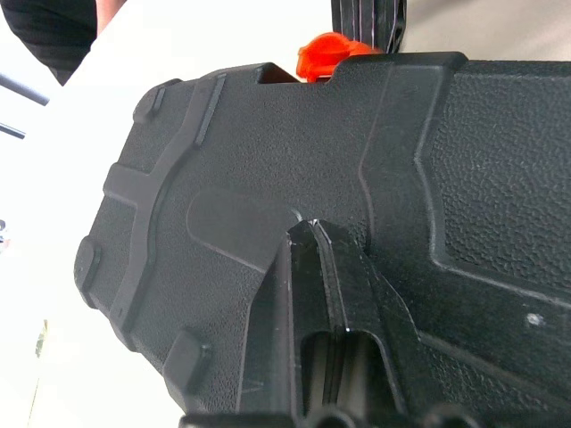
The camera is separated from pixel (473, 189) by 8.8 cm.
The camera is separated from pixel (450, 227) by 8.8 cm.
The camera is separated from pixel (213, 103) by 15.5 cm.
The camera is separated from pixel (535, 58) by 13.3 cm.
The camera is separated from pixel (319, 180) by 10.6 cm.
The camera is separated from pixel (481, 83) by 9.5 cm.
